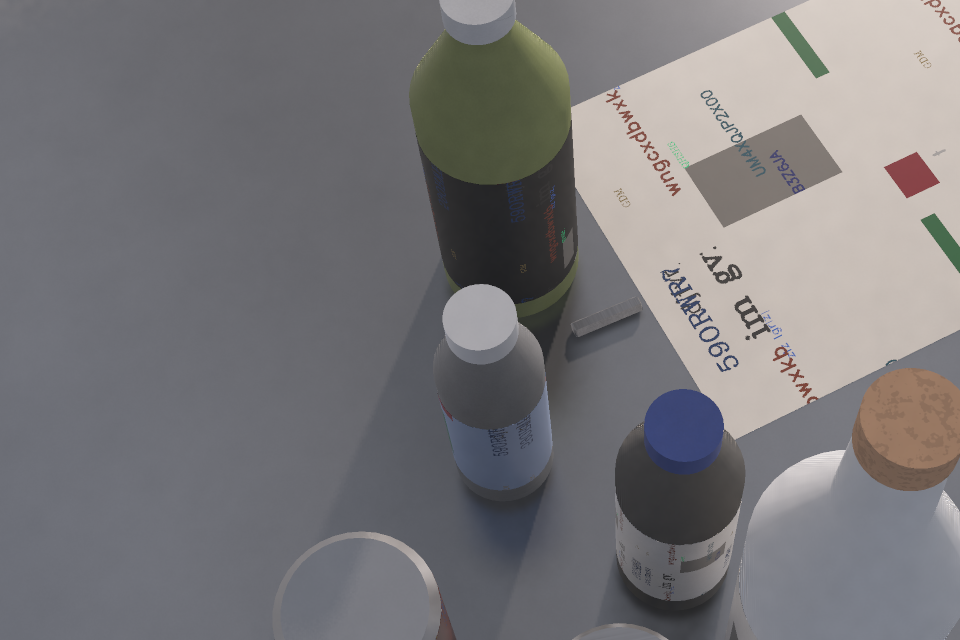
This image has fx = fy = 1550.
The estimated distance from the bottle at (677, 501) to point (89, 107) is 0.440 metres.
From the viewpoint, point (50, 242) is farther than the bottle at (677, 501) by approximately 0.225 metres.
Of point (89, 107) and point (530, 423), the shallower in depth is point (530, 423).
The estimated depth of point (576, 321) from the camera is 0.776 metres.
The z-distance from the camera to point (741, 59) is 0.849 metres.
